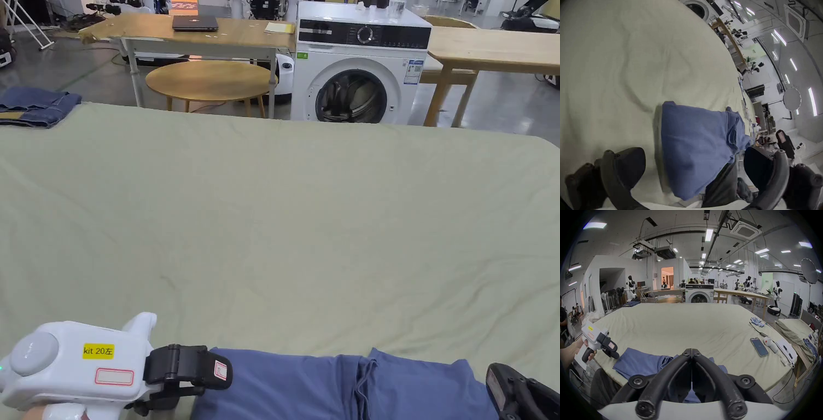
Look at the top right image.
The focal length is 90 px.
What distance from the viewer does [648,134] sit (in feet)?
0.354

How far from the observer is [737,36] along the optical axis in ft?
9.974

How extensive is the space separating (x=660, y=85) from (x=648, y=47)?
7.8 centimetres

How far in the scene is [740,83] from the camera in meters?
0.860

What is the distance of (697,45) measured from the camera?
29.6cm

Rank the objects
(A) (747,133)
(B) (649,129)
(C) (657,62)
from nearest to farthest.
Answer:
(B) (649,129)
(C) (657,62)
(A) (747,133)

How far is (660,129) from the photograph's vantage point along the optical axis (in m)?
0.123

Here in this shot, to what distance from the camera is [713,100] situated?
0.261 metres

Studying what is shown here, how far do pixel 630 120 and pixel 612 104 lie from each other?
0.029 metres

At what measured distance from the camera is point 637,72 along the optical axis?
0.363 feet

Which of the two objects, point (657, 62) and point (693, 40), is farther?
point (693, 40)

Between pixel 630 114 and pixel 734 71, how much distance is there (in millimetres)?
908

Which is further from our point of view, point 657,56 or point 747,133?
point 747,133

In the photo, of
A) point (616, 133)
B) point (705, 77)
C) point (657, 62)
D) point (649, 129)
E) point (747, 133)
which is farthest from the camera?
point (747, 133)

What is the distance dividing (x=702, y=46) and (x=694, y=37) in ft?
0.177

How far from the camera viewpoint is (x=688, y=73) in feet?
0.665

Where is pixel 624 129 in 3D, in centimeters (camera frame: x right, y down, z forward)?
(-7.7, 2.9, 8.7)

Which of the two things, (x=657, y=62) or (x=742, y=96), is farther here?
(x=742, y=96)

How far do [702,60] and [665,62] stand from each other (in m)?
0.168

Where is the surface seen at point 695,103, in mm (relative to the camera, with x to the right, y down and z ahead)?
(7, -4, 192)

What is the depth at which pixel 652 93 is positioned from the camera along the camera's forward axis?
124 mm

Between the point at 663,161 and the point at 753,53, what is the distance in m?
5.756

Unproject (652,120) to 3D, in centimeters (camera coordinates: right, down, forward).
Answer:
(-5.4, 2.2, 11.7)
